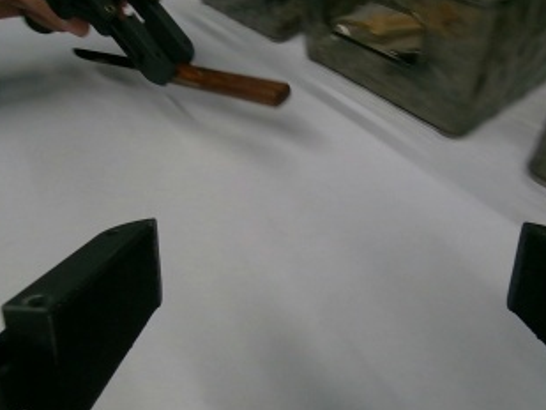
* **camera-to-point (428, 292) distance:** 15.9 centimetres
* **distance camera to point (198, 264):** 18.8 centimetres
* **depth reading for point (142, 211):** 21.8 centimetres
